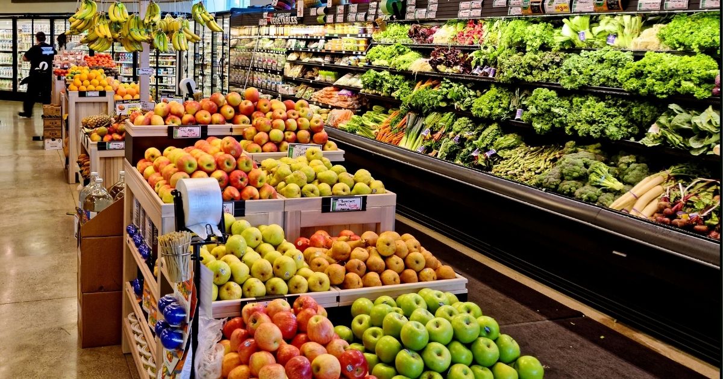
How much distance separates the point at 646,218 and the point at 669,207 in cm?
15

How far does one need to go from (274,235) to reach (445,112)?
4600 millimetres

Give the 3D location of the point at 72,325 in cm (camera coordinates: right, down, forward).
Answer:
(-185, 87, 422)

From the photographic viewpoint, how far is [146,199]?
3209 millimetres

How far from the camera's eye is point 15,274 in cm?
507

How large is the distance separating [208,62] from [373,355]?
1422 cm

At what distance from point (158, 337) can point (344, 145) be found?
18.5ft

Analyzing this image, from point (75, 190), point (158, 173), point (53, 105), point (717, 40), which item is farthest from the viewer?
point (53, 105)

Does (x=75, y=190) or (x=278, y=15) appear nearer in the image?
(x=75, y=190)

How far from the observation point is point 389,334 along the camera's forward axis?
7.63ft

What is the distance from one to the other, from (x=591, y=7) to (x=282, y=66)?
24.1ft

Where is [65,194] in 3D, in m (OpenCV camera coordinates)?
(-3.48, 0.06, 7.77)

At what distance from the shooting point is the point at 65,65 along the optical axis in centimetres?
1032

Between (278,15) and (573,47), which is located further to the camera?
(278,15)

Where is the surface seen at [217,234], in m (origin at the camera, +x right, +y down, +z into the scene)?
(-0.41, 0.13, 1.87)

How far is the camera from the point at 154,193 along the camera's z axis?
3.06 meters

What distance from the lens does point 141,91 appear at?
787 cm

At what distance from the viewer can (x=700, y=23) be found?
4.31 m

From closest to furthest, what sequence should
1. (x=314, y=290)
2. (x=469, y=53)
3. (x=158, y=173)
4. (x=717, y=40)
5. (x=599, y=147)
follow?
(x=314, y=290), (x=158, y=173), (x=717, y=40), (x=599, y=147), (x=469, y=53)

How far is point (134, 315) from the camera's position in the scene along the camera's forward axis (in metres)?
3.71

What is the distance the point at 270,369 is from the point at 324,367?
0.55ft

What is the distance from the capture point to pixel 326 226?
3471 mm

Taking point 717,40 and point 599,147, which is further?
point 599,147
